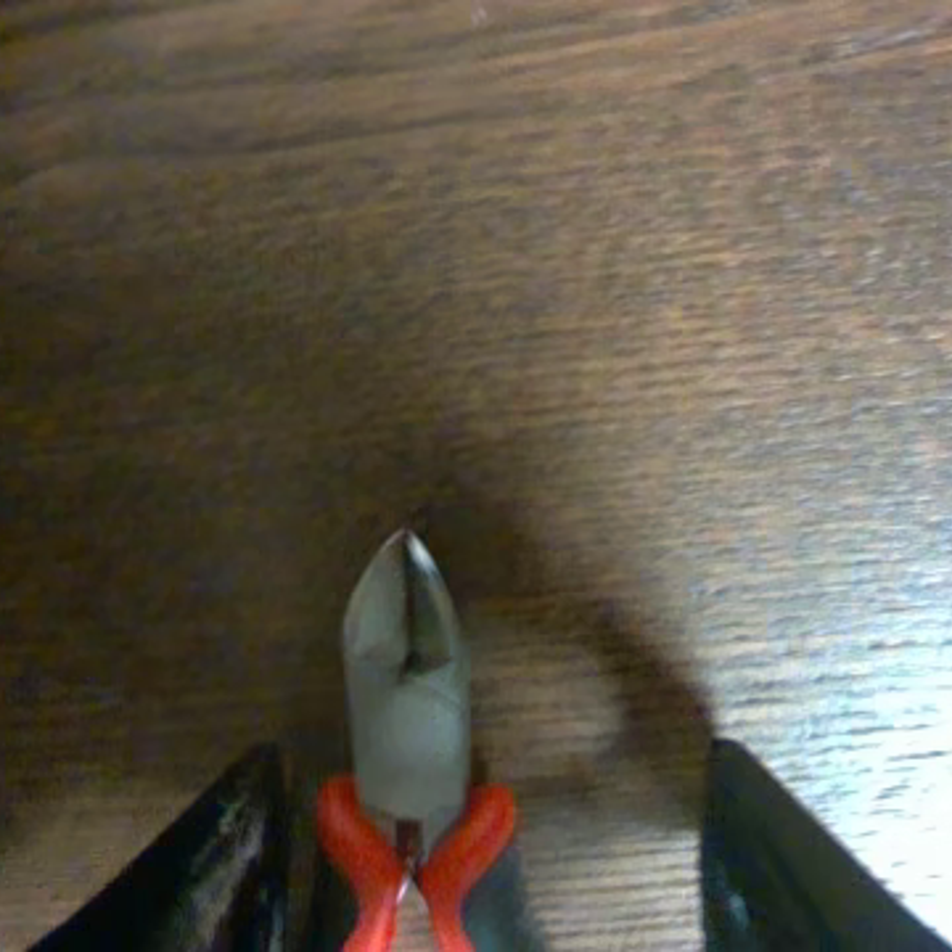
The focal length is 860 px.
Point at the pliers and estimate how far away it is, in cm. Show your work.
Location: (416, 829)
Opposite edges: (424, 546), (424, 900)
Apparent size = 900 − 546 = 354 px
Physical size ≈ 3.9 cm
Distance from the camera = focal length × physical size / apparent size = 860 × 3.9 / 354 = 9.5 cm
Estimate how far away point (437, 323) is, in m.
0.092
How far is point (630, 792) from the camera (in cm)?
9.9
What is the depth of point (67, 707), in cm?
10.2
